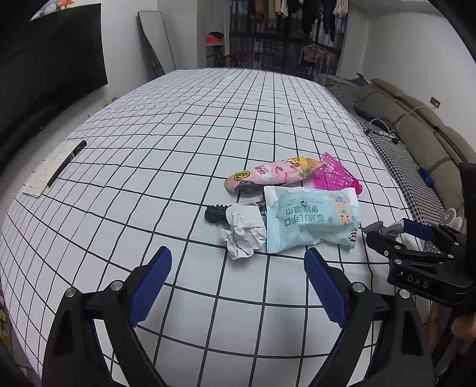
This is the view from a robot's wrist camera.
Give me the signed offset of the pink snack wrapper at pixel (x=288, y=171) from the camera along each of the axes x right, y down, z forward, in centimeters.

6.1, -3.4, 21.6

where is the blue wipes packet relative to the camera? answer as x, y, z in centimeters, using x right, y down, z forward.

5.6, 1.5, 15.7

